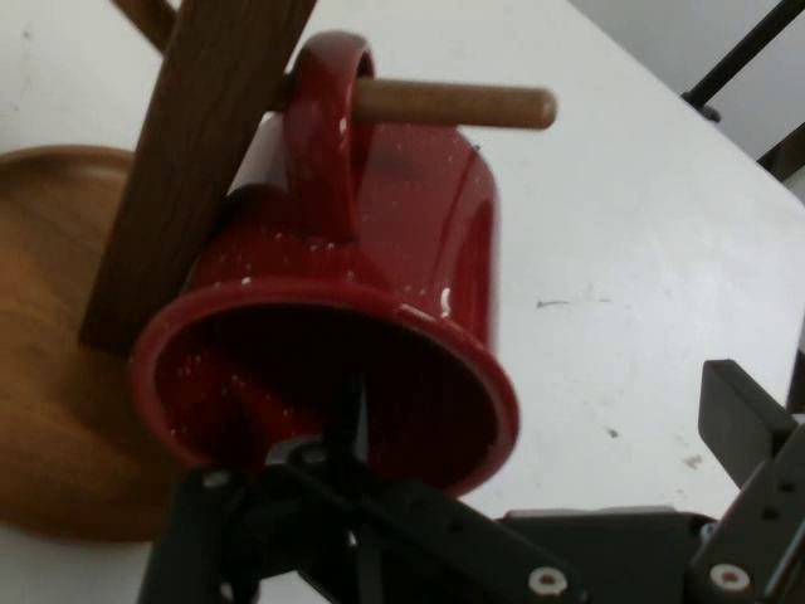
the peg size along longest axis = 4.4 centimeters
